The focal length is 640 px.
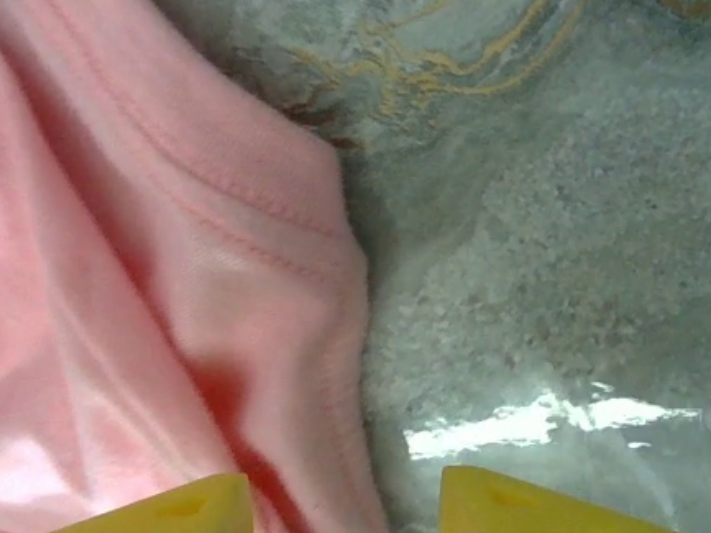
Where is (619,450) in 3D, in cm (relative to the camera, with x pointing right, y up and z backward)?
(4.4, -3.1, -10.9)

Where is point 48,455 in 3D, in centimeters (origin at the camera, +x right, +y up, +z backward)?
(-6.7, -4.1, -13.7)

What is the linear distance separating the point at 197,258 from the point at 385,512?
6.8 centimetres

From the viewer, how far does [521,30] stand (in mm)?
91

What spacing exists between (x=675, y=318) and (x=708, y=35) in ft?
0.133

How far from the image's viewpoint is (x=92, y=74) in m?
0.111

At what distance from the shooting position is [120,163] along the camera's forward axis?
115 mm

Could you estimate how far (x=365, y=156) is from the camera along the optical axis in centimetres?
10.8

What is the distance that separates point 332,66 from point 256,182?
23mm

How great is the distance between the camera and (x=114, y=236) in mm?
121

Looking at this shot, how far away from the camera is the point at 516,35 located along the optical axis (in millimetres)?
92

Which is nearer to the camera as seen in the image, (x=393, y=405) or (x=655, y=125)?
(x=655, y=125)

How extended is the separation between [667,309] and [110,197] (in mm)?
98

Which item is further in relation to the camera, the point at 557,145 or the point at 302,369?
the point at 302,369

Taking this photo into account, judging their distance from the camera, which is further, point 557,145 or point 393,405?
point 393,405

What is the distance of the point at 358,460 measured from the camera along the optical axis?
4.91 inches

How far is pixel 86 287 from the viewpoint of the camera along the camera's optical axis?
4.63 inches

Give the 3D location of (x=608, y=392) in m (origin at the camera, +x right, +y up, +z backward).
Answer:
(0.041, -0.021, -0.106)

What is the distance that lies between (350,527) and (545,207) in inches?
2.75

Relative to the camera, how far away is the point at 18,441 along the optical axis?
0.141 metres
